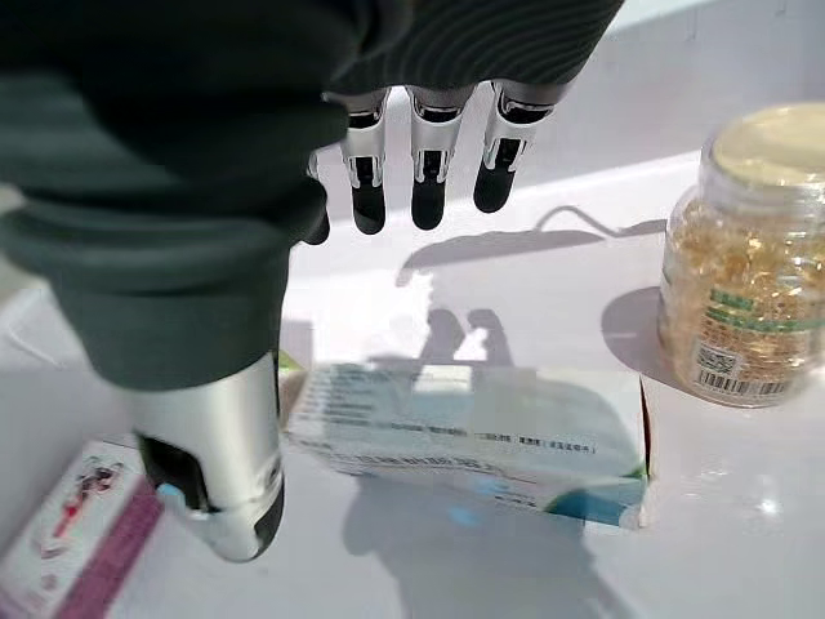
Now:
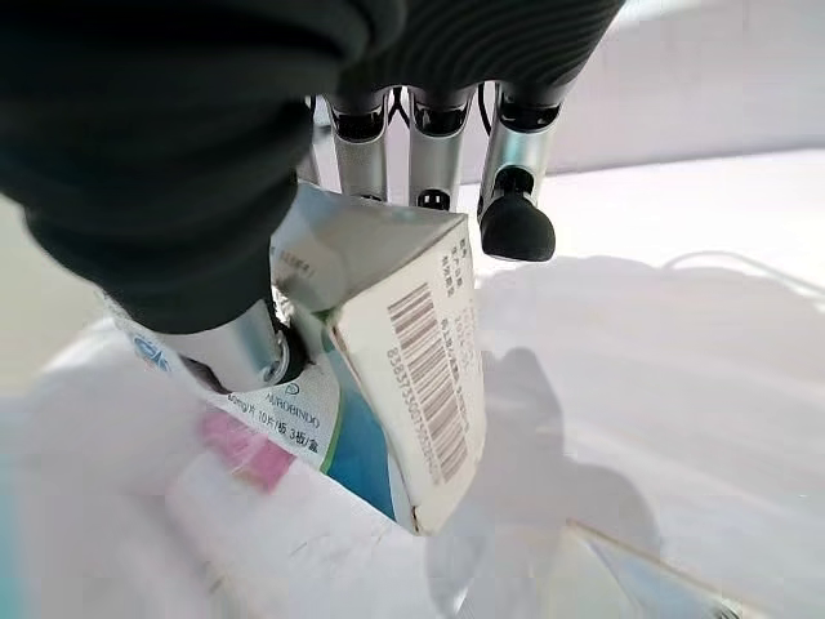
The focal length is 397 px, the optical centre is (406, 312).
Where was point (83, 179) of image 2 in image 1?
on the gripper
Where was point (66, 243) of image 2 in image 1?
on the gripper
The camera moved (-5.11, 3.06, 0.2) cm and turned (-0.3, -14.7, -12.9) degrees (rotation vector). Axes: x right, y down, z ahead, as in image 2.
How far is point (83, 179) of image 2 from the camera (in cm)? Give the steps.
In image 1: it moves with the camera, so can't triangulate
Depth: about 3.8 cm
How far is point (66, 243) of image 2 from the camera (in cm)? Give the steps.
In image 1: it moves with the camera, so can't triangulate
Depth: about 4.3 cm
